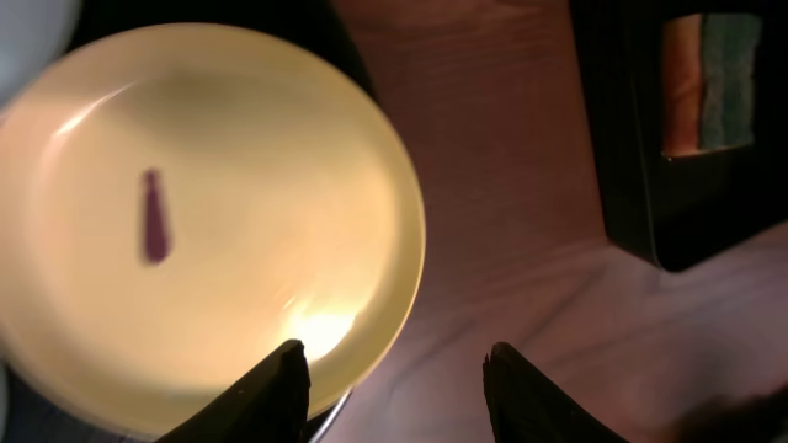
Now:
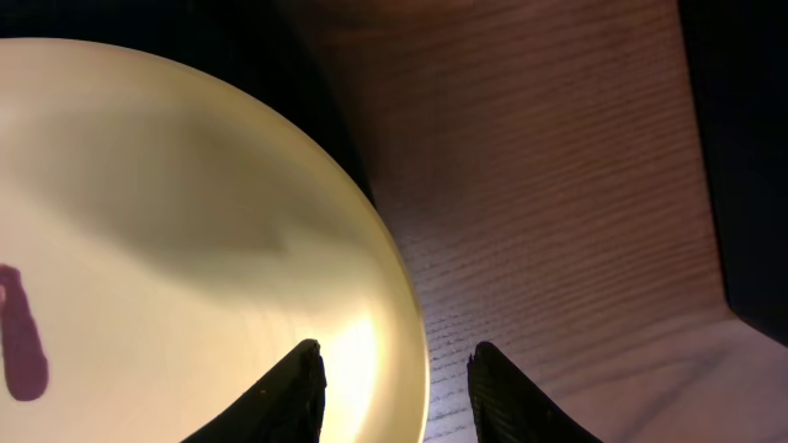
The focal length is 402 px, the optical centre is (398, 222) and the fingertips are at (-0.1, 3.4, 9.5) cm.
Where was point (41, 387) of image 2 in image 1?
[164, 254]
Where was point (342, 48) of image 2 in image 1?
[364, 45]
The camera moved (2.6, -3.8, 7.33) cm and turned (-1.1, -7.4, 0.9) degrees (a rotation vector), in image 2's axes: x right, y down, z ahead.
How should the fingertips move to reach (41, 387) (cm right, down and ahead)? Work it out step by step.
Match in image 1: (164, 254)
Lens distortion: small
Corrected for the turn = (164, 254) rotated by (1.1, 7.4, -0.9) degrees = (230, 248)
Shift in x = 230 - 41 = 189 px
Pixels from centre = 230 - 398 = -168 px
Depth = (focal length · move right - pixels from centre · move ahead) / shift = (402 · 2.6 - (-168) · 7.33) / 189 = (1045.2 - (-1231.44)) / 189 = 2276.64 / 189 = 12.0 cm
Right of the camera ≈ -10.8 cm
Down from the camera ≈ 5.0 cm
From the fingertips = (right, down, depth) - fingertips = (-10.8, 5.0, 12.0) - (-0.1, 3.4, 9.5) = (-10.7, 1.6, 2.5) cm
Between the fingers? no
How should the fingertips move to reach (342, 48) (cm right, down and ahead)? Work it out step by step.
Match in image 1: (364, 45)
Lens distortion: small
Corrected for the turn = (364, 45) rotated by (1.1, 7.4, -0.9) degrees = (413, 36)
Shift in x = 413 - 342 = 71 px
Pixels from centre = 413 - 398 = 15 px
Depth = (focal length · move right - pixels from centre · move ahead) / shift = (402 · 2.6 - 15 · 7.33) / 71 = (1045.2 - 109.95) / 71 = 935.25 / 71 = 13.2 cm
Right of the camera = (x - centre x) · depth / focal length = (342 - 398) · 13.2 / 402 = -1.8 cm
Down from the camera = (y - centre y) · depth / focal length = (48 - 222) · 13.2 / 402 = -5.7 cm
From the fingertips = (right, down, depth) - fingertips = (-1.8, -5.7, 13.2) - (-0.1, 3.4, 9.5) = (-1.7, -9.1, 3.7) cm
Between the fingers? no
